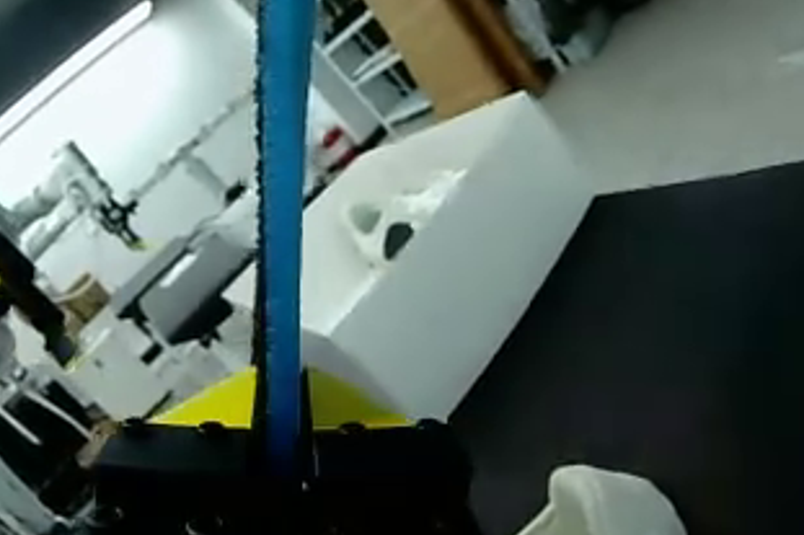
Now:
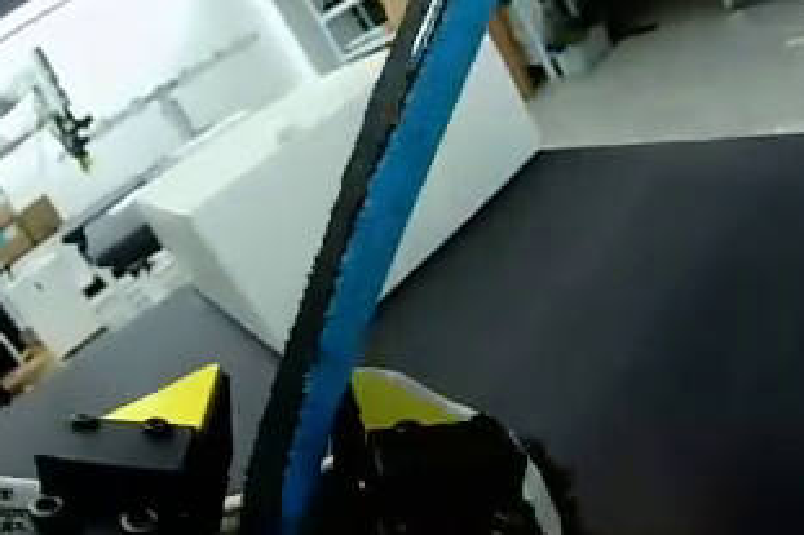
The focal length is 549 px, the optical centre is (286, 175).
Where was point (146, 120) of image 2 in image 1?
[173, 182]
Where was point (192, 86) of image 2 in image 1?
[213, 141]
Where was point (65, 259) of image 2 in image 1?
[121, 333]
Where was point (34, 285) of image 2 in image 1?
[94, 363]
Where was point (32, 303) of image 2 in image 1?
[94, 381]
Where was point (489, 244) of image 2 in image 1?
[575, 299]
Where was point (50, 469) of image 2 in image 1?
on the gripper
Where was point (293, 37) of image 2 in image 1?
hidden
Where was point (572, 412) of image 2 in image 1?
[673, 439]
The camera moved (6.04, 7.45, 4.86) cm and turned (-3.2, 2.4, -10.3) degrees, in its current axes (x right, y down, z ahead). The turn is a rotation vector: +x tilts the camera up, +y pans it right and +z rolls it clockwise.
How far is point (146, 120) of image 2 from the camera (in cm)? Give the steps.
Same point in image 1: (173, 182)
Lens distortion: small
Corrected for the turn = (173, 182) rotated by (3.2, -2.4, 10.3) degrees = (152, 129)
Disparity in y = 129 - 120 = 9 px, too small to triangulate
Depth by eye: about 419.9 cm
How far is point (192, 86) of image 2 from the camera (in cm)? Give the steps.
Same point in image 1: (213, 141)
Lens distortion: small
Corrected for the turn = (213, 141) rotated by (3.2, -2.4, 10.3) degrees = (199, 95)
Disparity in y = 95 - 86 = 9 px, too small to triangulate
Depth by eye: about 465.2 cm
